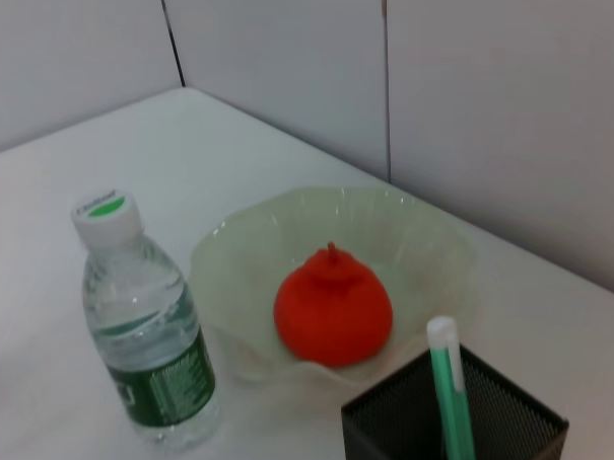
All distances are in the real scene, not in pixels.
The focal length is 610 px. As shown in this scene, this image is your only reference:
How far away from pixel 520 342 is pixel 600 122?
16.7 cm

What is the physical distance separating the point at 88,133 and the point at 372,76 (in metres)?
0.403

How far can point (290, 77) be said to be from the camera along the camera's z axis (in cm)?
70.0

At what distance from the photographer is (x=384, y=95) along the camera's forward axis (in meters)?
0.597

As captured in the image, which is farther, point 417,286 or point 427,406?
point 417,286

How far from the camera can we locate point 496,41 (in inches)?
18.54

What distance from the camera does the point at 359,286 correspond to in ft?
1.409

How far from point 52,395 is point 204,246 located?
5.98 inches

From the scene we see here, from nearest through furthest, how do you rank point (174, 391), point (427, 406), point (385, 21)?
point (427, 406), point (174, 391), point (385, 21)

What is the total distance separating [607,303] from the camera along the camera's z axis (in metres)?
0.466

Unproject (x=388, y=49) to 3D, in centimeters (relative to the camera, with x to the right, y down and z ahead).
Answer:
(7.4, -16.6, 56.3)

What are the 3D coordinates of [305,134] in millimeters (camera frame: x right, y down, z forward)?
(-1, -115, 732)

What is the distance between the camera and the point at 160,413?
0.373 m

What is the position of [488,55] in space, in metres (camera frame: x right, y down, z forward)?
(0.142, -0.137, 0.482)

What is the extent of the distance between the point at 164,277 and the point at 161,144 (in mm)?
445

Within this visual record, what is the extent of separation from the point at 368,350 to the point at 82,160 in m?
0.470

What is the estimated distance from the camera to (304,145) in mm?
718

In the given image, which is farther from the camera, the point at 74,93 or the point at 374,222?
the point at 74,93

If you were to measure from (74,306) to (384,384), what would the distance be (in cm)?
33.3

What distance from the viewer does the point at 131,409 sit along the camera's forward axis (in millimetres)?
376

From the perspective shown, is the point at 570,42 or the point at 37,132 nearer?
the point at 570,42

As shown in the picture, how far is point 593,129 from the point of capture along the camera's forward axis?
443 mm

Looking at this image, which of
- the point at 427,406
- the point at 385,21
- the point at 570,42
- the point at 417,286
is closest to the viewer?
the point at 427,406
